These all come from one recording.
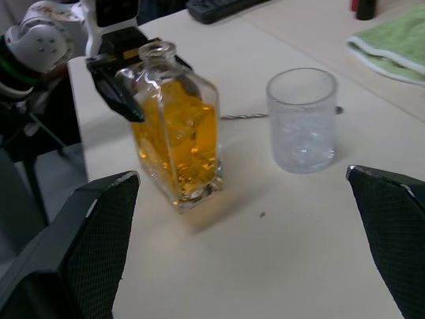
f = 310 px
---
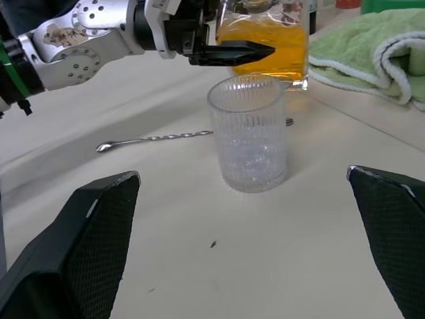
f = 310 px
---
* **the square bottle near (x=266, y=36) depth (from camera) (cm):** 31.0
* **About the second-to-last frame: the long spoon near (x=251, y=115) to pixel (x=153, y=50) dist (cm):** 19.1
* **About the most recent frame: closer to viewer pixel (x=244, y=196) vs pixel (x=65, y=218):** pixel (x=65, y=218)
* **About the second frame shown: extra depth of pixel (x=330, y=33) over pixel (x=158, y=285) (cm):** 24.1
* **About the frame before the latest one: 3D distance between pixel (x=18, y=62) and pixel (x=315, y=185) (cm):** 34.7
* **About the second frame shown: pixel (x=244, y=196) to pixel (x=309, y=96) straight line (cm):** 19.3
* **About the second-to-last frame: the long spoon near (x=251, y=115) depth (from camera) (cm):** 43.0
